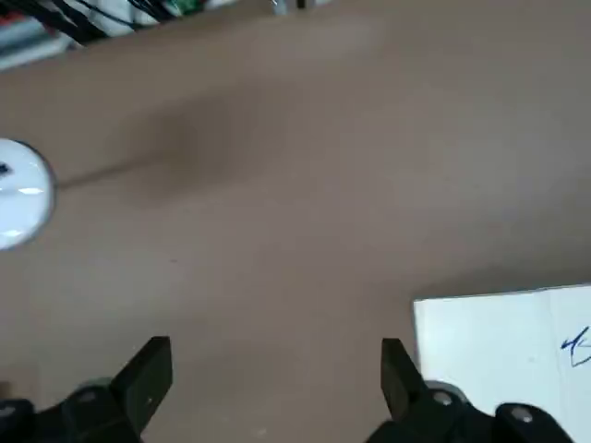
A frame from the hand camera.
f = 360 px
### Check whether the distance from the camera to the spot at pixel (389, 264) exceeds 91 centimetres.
nope

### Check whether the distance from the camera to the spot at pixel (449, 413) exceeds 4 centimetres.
yep

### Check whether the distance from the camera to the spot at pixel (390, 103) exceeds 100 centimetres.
nope

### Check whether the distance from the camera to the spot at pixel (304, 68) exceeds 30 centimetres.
yep

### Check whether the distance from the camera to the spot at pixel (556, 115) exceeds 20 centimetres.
yep

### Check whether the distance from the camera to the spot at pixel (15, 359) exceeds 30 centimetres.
yep

